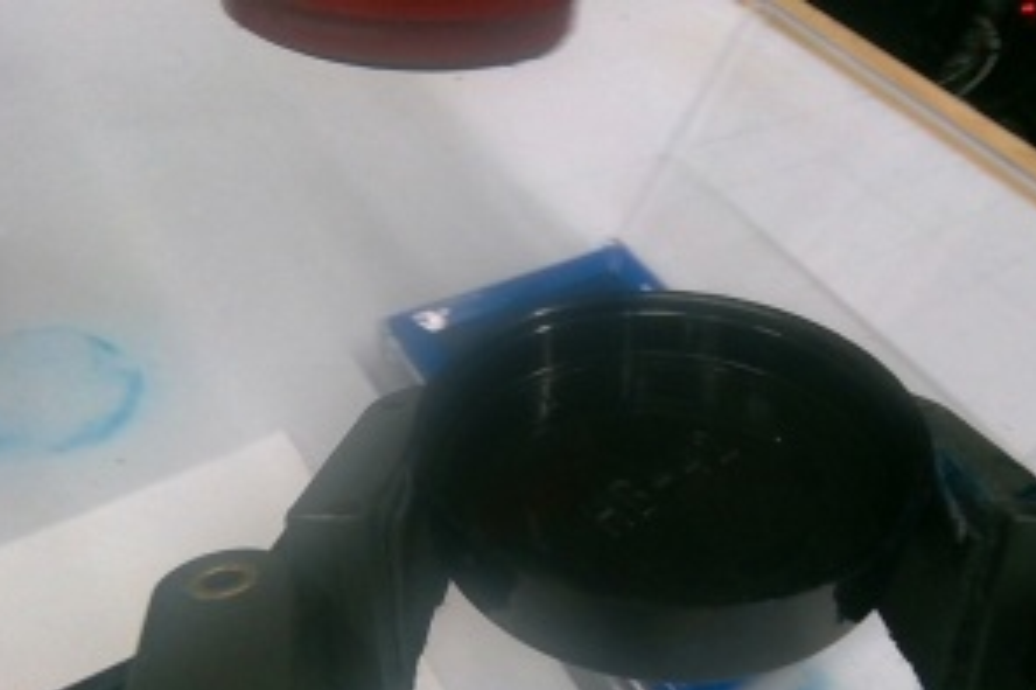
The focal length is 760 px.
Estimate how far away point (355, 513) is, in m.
0.07
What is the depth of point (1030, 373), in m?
0.27
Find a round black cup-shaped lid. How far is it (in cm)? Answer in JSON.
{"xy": [673, 467], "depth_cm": 11.0}
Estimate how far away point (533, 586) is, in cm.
7.6
